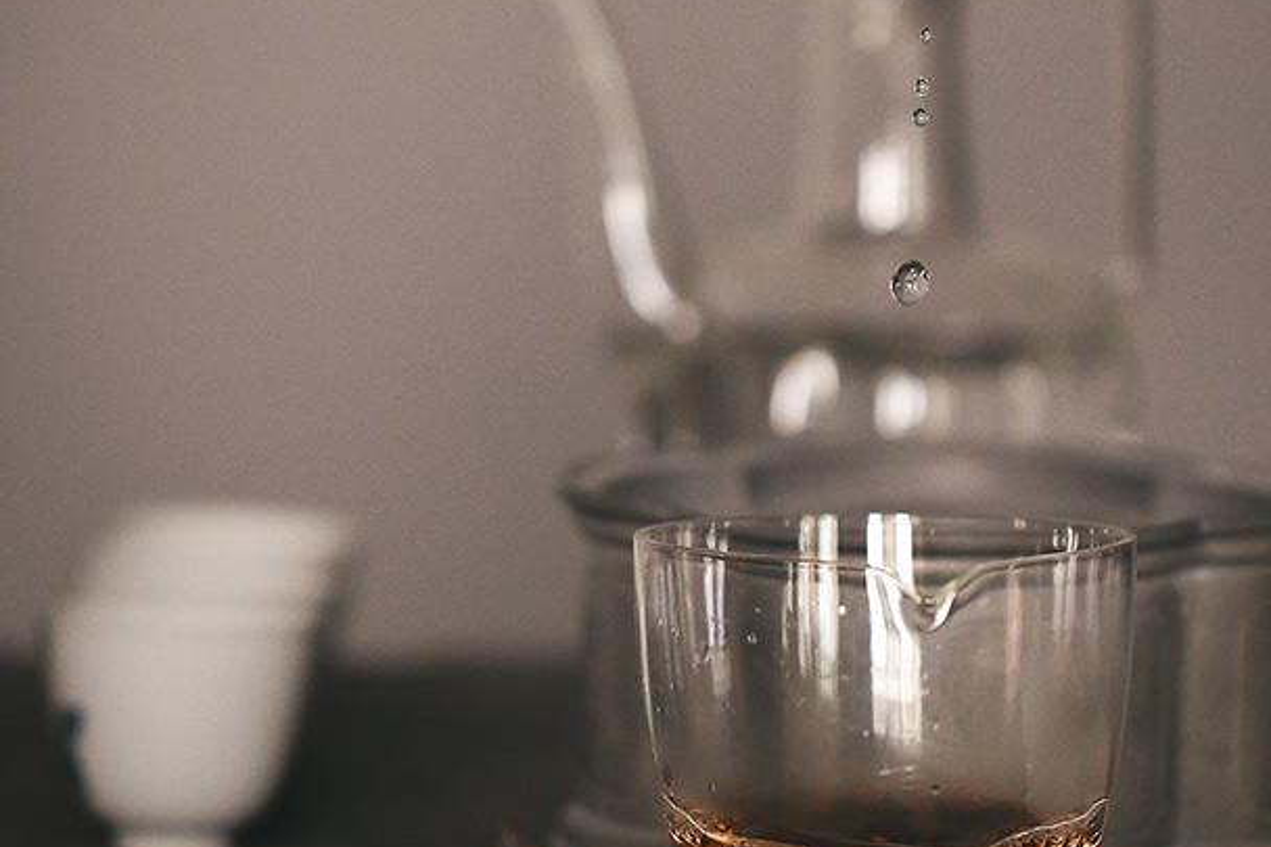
dist the pouring spout of pitcher @ (x=611, y=103) to the glass teapot @ (x=868, y=231): 7 cm
the spot at (x=442, y=471) distance from viewpoint: 94 cm
measured depth of the glass teapot: 76 cm
the pouring spout of pitcher @ (x=611, y=103) depth from viewpoint: 75 cm
true distance the small white cup @ (x=178, y=714) to the white teacup @ (x=222, y=555): 9 cm
the spot at (x=910, y=643)–the spot at (x=442, y=471) distance: 49 cm
